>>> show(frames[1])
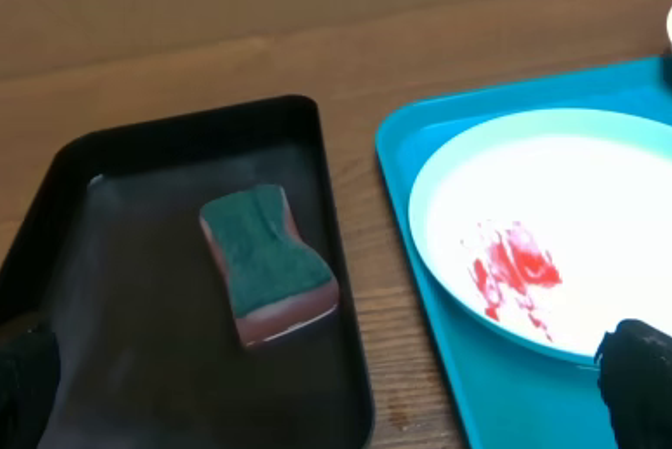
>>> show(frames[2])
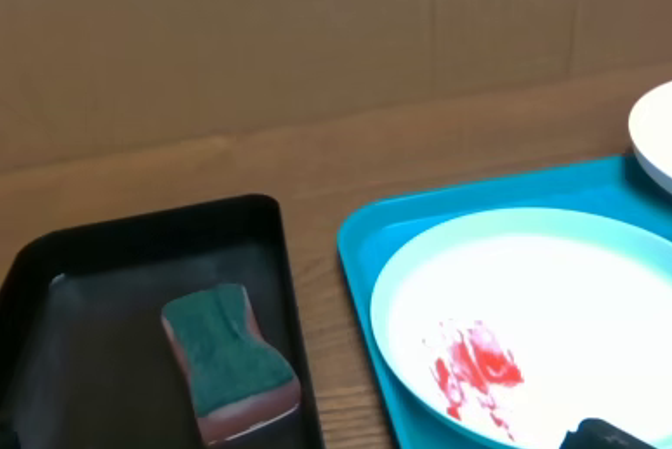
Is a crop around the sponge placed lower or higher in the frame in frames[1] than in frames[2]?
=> higher
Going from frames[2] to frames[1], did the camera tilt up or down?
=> down
